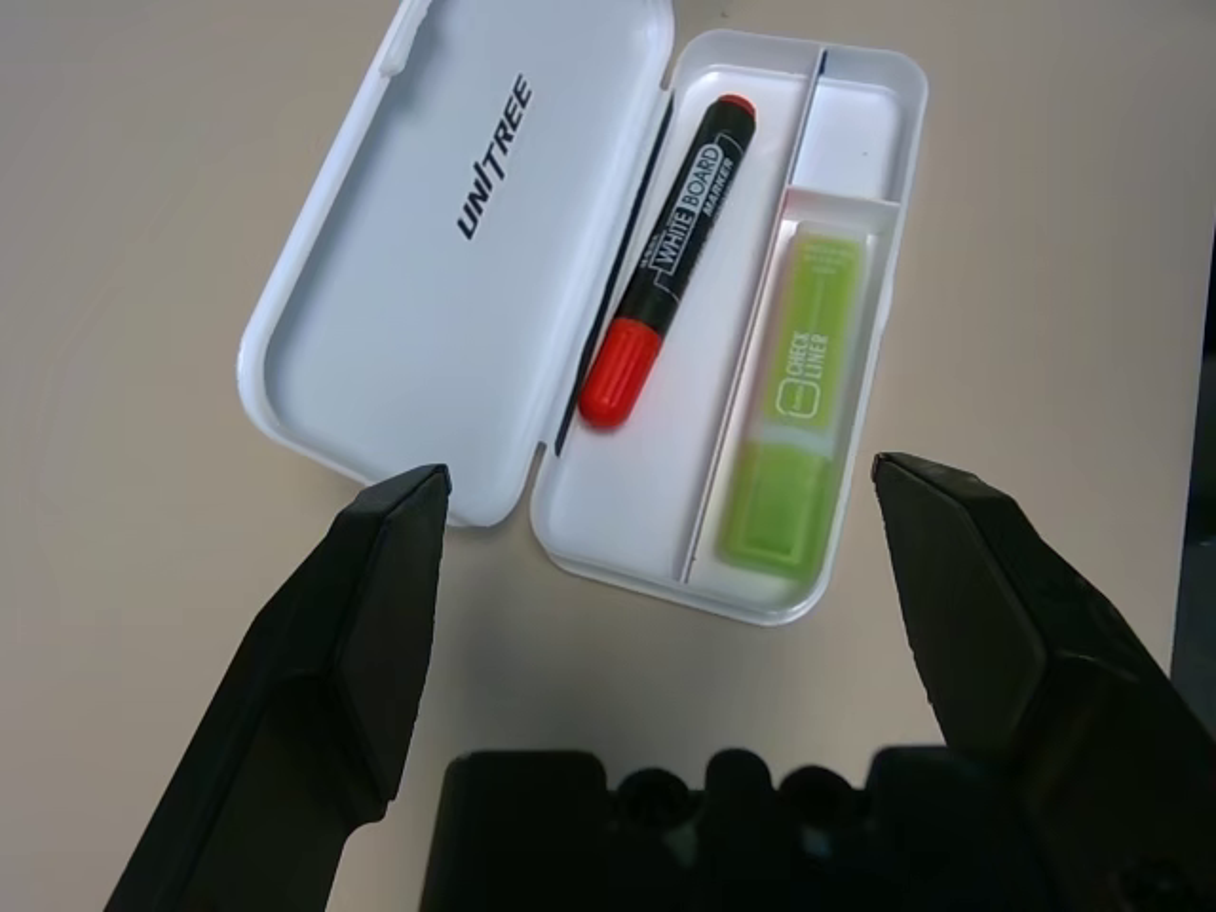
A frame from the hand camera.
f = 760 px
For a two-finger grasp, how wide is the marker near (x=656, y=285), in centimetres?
1.6 cm.
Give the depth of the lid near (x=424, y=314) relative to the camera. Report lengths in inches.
7.6 in.
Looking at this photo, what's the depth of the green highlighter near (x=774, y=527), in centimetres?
20.8 cm.
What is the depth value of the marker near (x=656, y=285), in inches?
9.1 in.
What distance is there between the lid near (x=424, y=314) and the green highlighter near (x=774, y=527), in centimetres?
10.9 cm.
